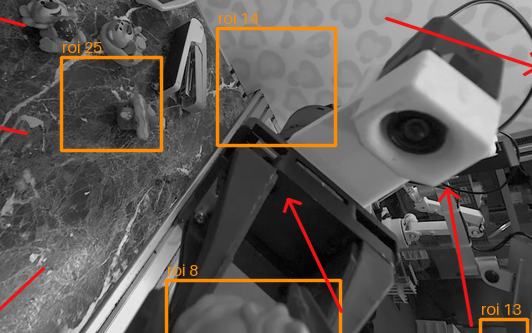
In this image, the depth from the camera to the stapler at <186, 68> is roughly 0.477 metres.
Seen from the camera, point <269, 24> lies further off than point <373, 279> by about 0.512 metres.
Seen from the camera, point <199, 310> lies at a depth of 0.080 metres.
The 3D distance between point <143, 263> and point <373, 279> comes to 0.308 metres.
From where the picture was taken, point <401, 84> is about 0.107 metres away.
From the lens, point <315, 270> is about 0.176 metres away.
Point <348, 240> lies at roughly 0.160 metres from the camera.
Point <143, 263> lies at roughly 0.374 metres from the camera.
